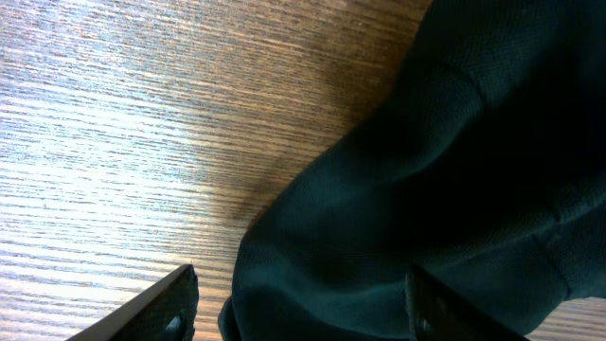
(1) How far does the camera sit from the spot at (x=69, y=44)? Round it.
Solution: Close to 8 centimeters.
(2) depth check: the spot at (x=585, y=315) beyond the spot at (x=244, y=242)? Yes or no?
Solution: yes
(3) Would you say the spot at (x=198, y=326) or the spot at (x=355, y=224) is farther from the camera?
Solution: The spot at (x=198, y=326).
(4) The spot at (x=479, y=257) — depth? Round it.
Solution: Around 11 centimeters.
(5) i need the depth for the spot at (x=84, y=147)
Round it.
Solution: Roughly 9 centimeters.
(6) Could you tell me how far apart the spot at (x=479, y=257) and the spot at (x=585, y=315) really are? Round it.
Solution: Close to 12 centimeters.
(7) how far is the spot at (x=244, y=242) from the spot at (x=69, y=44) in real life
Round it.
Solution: Straight line: 8 centimeters.
